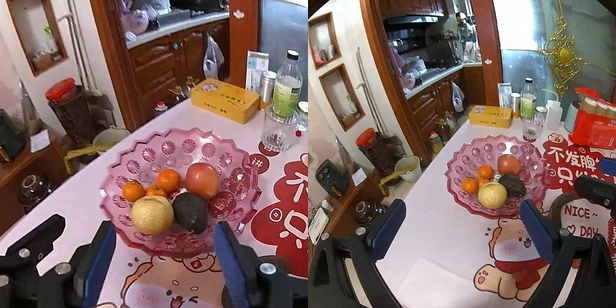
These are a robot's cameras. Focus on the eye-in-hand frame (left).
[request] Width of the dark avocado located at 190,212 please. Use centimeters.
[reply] I'd put it at 6.6 centimeters.
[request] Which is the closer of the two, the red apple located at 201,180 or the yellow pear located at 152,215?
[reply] the yellow pear
